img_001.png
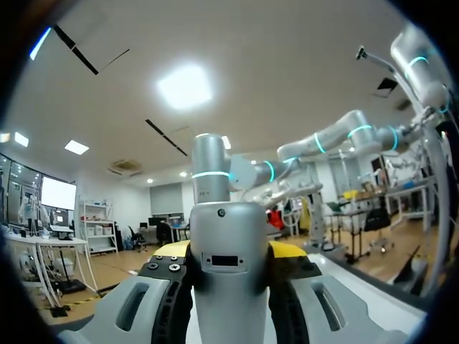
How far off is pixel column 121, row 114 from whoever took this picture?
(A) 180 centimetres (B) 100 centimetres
(A)
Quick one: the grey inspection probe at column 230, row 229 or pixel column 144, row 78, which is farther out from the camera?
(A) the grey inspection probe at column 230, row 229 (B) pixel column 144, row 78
(B)
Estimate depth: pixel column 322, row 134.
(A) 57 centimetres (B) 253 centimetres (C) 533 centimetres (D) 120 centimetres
(A)
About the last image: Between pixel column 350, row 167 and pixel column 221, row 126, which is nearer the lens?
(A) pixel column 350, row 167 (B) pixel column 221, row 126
(B)
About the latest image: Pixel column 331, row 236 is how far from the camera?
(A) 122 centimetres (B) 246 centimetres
(B)
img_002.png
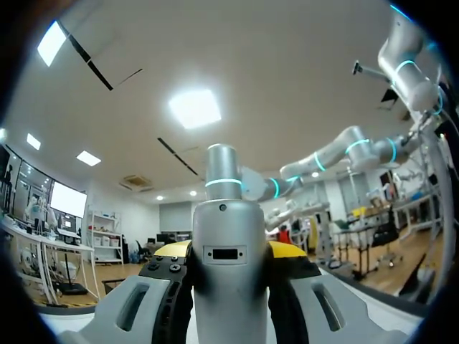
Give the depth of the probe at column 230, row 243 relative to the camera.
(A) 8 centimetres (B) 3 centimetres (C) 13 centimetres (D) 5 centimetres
(A)
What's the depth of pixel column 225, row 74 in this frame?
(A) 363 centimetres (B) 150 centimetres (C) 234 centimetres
(B)
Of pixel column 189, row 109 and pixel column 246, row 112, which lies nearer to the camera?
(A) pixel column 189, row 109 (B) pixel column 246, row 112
(A)
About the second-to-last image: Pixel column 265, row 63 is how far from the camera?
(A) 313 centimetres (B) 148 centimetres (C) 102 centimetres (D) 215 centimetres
(B)
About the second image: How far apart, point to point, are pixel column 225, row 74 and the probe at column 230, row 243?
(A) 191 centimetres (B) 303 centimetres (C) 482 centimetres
(A)
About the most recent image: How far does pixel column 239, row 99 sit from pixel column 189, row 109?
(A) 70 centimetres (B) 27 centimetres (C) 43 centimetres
(A)
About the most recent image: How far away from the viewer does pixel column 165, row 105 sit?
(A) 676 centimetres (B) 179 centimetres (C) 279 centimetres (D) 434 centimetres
(B)
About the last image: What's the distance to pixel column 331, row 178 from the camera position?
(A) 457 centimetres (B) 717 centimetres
(A)
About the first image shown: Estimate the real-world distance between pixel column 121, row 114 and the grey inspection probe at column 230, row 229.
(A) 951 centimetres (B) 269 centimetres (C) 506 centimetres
(B)
